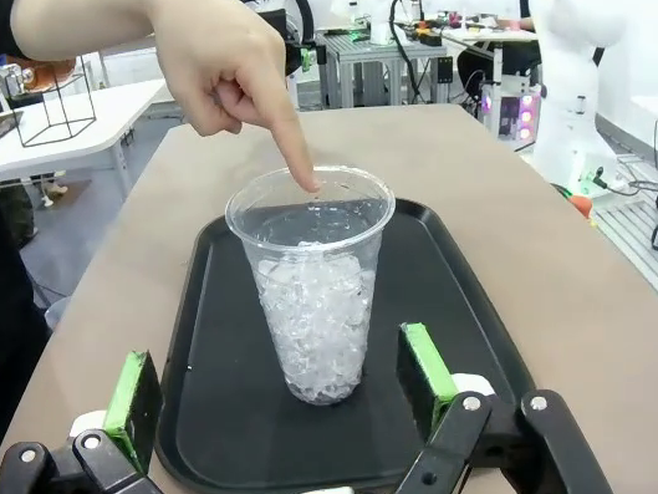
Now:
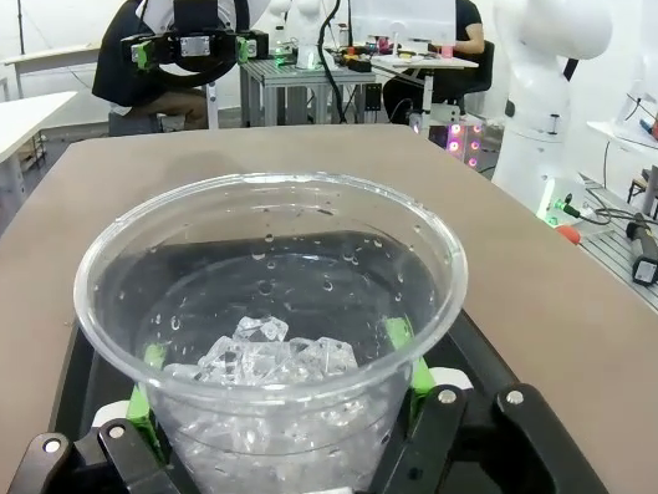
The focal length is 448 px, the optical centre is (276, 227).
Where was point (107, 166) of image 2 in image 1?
[202, 147]
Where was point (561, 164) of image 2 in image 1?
[592, 140]
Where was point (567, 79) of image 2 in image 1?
[596, 63]
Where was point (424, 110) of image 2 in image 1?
[495, 81]
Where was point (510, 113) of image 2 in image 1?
[544, 95]
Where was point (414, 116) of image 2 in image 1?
[486, 87]
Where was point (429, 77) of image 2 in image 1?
[498, 50]
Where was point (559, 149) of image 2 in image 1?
[588, 127]
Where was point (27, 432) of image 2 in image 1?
[158, 330]
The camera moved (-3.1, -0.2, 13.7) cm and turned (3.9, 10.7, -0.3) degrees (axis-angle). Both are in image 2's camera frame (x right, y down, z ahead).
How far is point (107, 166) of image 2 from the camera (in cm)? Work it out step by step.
In image 1: (202, 147)
Lens distortion: too large to triangulate
Depth by eye ≈ 59.4 cm
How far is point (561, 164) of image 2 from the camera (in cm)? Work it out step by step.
In image 1: (592, 140)
Lens distortion: too large to triangulate
Depth by eye ≈ 62.3 cm
